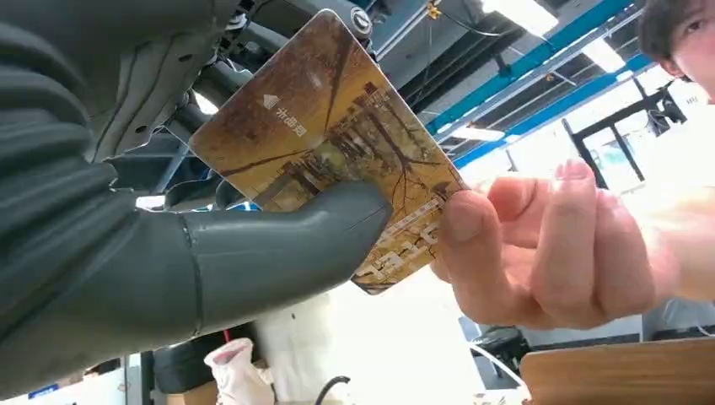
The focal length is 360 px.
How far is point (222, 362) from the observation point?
29.11 inches

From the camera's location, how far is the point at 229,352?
2.444ft

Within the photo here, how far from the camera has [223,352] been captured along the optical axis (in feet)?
2.438
